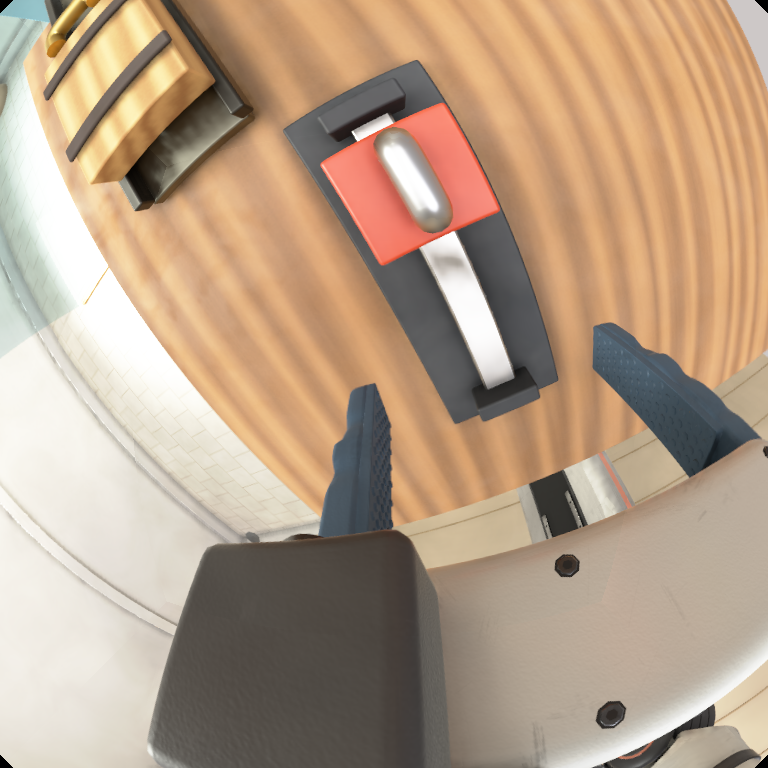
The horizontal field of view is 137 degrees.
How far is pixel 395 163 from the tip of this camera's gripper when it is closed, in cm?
9.4

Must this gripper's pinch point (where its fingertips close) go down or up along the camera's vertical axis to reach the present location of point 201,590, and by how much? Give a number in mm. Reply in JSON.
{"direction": "down", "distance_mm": 19}

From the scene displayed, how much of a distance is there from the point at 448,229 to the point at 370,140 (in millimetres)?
51

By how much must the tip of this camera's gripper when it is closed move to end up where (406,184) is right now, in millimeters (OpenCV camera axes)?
(7, -76, -42)

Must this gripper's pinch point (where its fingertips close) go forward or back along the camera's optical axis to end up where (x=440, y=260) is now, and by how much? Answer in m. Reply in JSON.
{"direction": "forward", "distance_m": 0.035}

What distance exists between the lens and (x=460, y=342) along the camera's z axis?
209 mm

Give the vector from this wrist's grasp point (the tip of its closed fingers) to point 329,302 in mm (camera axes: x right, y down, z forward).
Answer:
(-36, -62, 70)

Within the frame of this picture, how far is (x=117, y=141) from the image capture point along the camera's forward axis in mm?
93

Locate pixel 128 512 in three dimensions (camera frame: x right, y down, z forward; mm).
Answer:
(-1364, 686, 1240)

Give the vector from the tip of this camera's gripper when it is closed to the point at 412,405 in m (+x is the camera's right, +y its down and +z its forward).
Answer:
(0.022, 0.009, 0.112)

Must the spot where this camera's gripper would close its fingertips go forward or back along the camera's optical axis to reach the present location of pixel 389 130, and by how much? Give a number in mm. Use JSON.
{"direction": "back", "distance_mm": 49}

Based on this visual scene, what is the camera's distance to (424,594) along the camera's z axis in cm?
3.2

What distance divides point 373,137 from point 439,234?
0.051 m

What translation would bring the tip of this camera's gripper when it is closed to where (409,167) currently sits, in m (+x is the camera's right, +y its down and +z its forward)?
(0.008, -0.080, -0.046)

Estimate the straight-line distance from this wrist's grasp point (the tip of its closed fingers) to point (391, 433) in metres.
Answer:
0.132

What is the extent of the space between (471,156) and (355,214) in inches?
2.20

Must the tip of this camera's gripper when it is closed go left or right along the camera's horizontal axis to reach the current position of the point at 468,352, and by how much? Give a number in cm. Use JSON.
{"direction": "right", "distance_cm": 5.7}

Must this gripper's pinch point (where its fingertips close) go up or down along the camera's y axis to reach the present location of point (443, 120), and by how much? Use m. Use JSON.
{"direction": "up", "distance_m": 0.116}

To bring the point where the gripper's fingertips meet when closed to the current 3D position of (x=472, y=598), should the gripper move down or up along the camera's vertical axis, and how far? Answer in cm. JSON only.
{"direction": "down", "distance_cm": 2.5}

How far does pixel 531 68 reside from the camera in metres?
0.112
